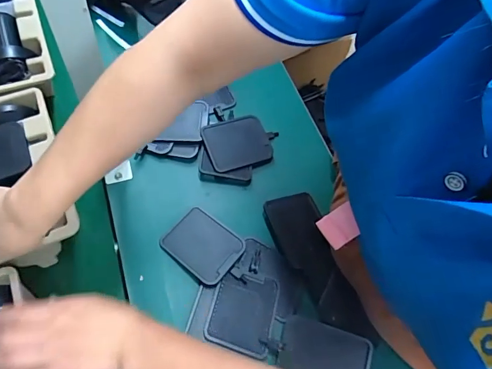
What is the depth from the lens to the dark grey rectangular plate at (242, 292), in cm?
50.1
